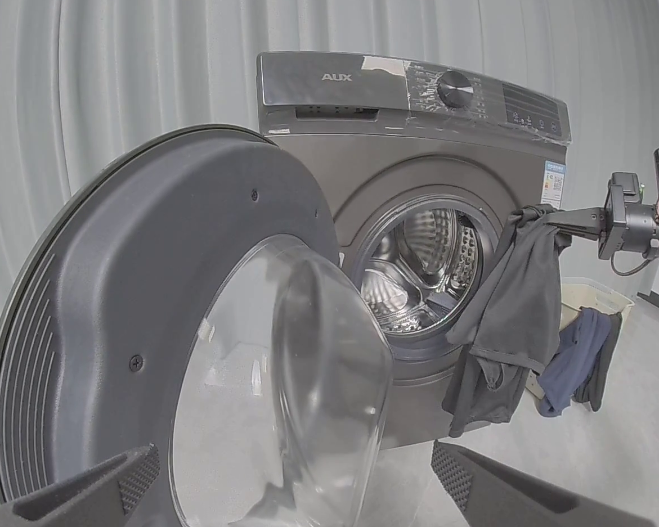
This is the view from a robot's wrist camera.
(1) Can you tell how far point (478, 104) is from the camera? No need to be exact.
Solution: 435 mm
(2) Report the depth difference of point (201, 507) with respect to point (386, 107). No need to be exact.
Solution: -276 mm
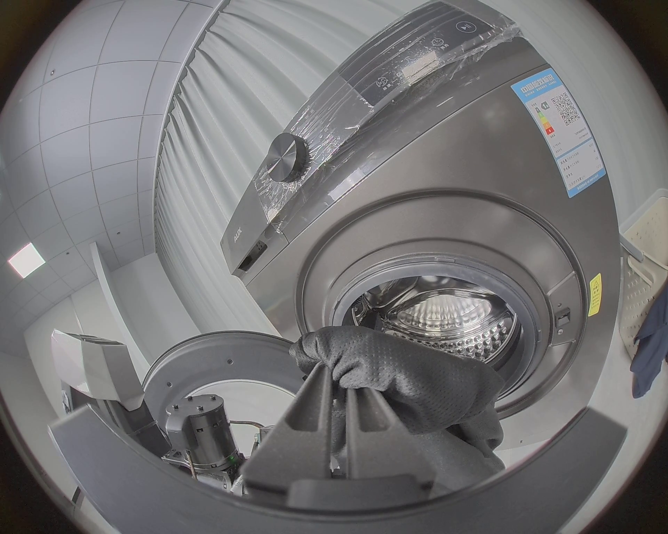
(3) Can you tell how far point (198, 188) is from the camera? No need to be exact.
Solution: 1200 mm
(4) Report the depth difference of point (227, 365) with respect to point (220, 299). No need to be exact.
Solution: -1491 mm
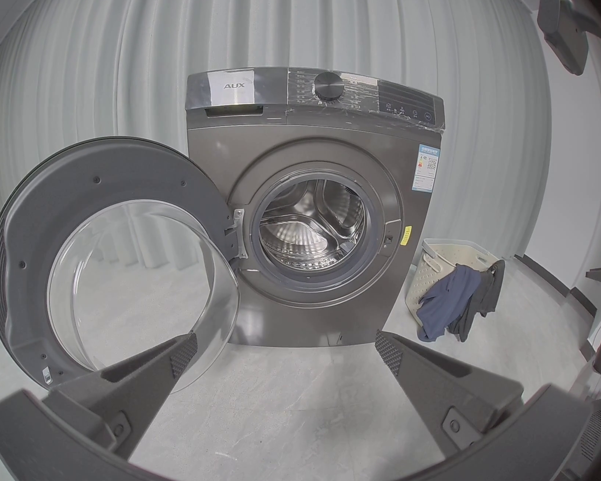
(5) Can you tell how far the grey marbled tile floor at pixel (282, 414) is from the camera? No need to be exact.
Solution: 447 mm
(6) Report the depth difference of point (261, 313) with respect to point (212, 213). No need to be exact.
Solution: 233 mm
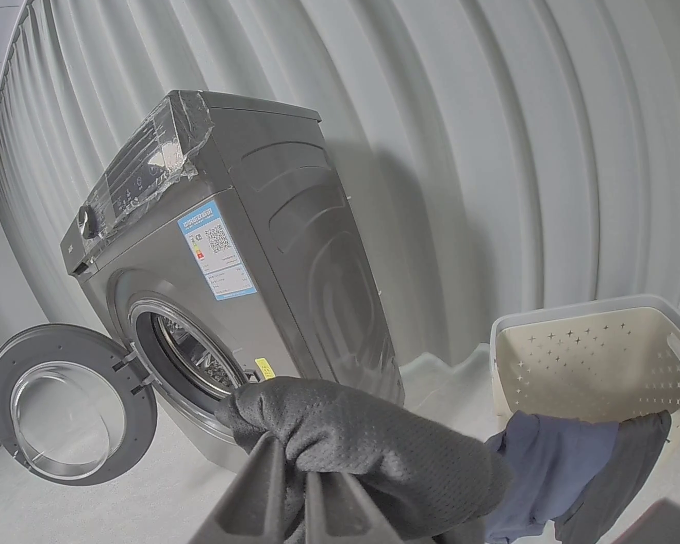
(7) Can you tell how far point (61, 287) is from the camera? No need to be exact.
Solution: 1658 mm
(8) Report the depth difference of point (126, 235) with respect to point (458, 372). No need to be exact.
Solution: -527 mm
